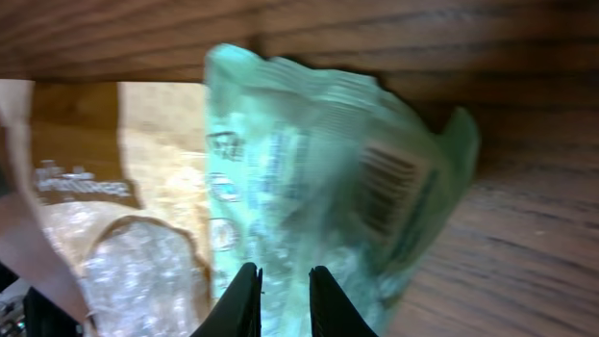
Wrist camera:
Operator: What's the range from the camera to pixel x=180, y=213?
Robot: Looks like 15.1 cm.
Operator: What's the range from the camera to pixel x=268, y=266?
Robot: Looks like 11.4 cm.
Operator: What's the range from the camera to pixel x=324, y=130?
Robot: Looks like 8.7 cm.
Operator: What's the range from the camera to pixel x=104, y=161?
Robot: Looks like 14.1 cm.
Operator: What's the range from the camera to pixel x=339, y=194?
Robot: Looks like 9.4 cm.
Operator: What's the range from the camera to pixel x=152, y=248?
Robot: Looks like 17.0 cm.
